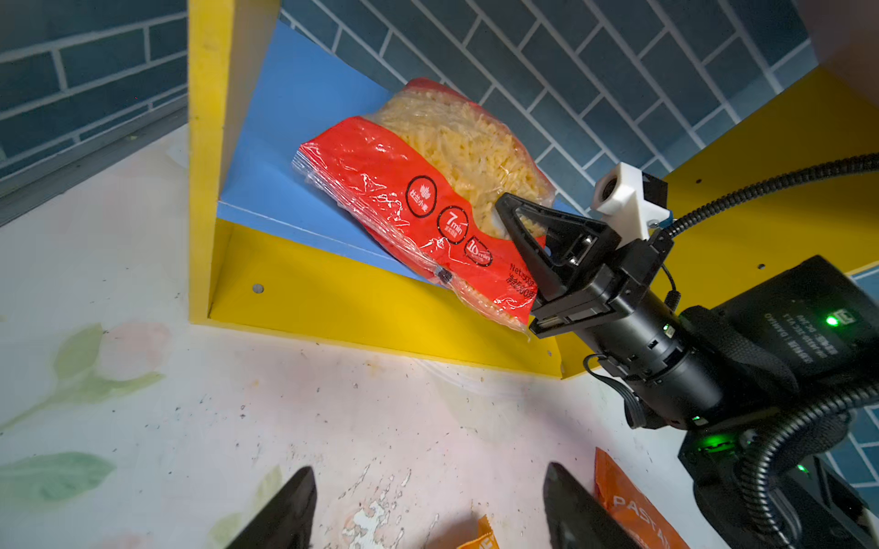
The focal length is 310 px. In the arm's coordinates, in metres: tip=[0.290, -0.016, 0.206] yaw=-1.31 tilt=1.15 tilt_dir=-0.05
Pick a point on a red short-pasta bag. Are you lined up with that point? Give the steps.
Red short-pasta bag: pixel (428, 190)
Where the gripper would land if lowered straight down: (271, 506)
Error right in the image: about 0.015 m
Error up in the image: about 0.152 m
Image right, in the arm's axes = (cos(yaw), sin(yaw)) = (cos(-1.31), sin(-1.31)) = (0.258, -0.966)
Image up, in the arm's axes = (-sin(yaw), cos(yaw)) = (0.966, 0.258)
Move = error right * image right + error up * image up = 0.015 * (0.258, -0.966) + 0.152 * (0.966, 0.258) = (0.151, 0.025) m
Goal = tip + move = (0.290, -0.016) + (0.151, 0.025) = (0.441, 0.009) m
Length of the move = sqrt(0.151^2 + 0.025^2) = 0.153 m
Lined up (within 0.02 m)? 0.153 >= 0.02, so no
